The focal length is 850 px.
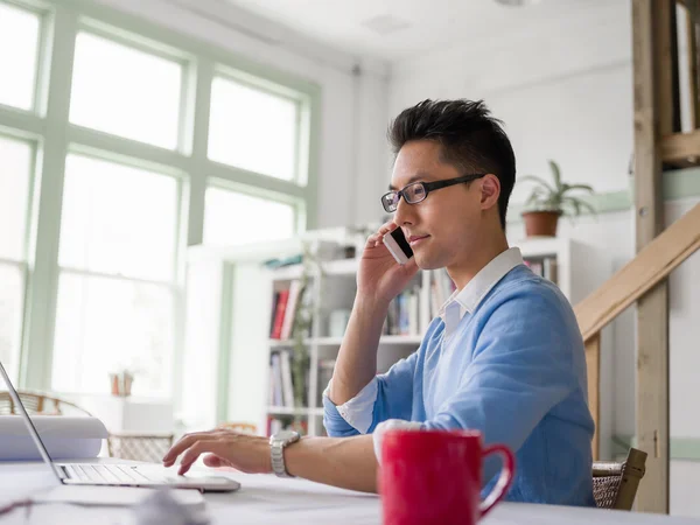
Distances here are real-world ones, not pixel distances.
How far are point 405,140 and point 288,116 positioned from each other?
5920 mm

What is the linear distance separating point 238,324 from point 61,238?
1393 mm

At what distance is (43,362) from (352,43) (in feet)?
12.4

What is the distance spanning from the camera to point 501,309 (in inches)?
51.9

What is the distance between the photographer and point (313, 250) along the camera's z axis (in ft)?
18.1

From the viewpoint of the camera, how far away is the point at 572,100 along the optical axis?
650 cm

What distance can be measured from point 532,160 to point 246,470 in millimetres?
5750

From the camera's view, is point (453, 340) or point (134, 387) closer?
point (453, 340)

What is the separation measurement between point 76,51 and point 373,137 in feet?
9.20

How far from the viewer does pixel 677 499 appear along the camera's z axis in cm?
338

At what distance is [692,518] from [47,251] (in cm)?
522

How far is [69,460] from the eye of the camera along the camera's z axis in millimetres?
1711

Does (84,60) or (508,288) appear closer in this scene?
(508,288)

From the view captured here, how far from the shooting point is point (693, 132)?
3.35 m

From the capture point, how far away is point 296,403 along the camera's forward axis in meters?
5.46

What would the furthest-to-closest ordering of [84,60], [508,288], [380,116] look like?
[380,116], [84,60], [508,288]

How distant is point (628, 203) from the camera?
16.6ft

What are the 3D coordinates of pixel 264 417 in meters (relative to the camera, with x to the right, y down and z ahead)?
(-0.58, 1.04, 5.73)

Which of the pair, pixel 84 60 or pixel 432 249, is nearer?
pixel 432 249

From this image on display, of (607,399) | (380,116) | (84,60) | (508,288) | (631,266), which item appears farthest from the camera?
(380,116)

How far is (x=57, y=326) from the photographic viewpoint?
18.8ft

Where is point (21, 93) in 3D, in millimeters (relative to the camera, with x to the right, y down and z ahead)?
(-2210, -1134, 5719)

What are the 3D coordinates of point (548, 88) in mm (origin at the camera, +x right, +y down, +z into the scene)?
(1564, -1372, 6684)
